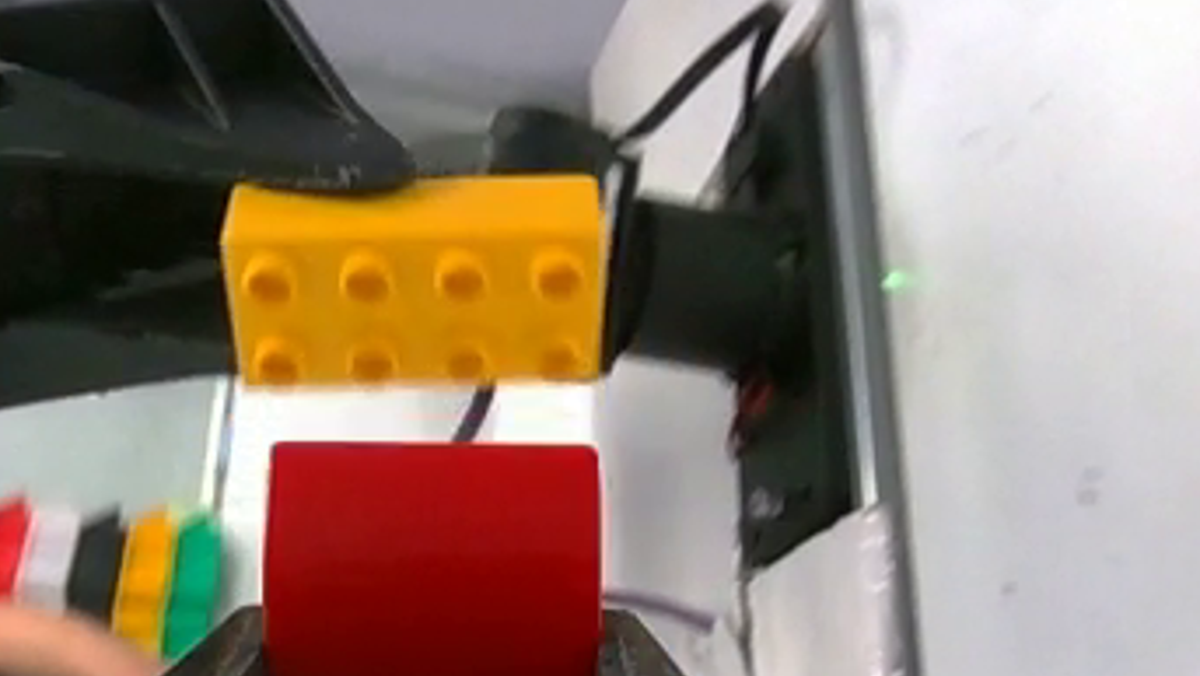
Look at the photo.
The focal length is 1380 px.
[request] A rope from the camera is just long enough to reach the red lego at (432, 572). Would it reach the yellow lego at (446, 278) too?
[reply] no
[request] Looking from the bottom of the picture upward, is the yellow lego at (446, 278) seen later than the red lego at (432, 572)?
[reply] yes
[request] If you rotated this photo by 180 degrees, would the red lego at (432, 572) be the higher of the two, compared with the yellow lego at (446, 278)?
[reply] yes
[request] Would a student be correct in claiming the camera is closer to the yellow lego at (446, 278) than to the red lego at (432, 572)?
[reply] no
